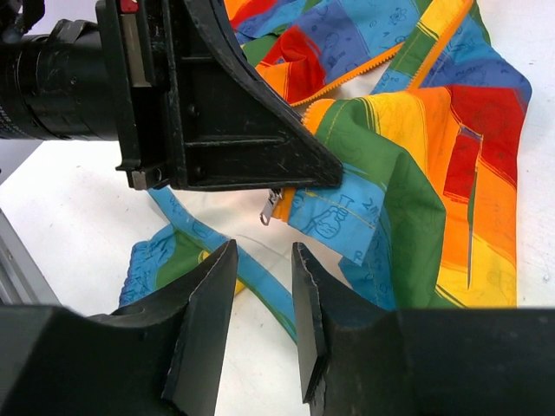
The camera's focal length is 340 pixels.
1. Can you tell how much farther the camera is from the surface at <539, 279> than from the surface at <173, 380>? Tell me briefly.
Around 17.8 cm, I think.
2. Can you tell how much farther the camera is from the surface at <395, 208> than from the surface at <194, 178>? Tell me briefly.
Around 4.9 cm, I think.
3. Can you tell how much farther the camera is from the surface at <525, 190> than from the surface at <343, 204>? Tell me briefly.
Around 9.5 cm, I think.
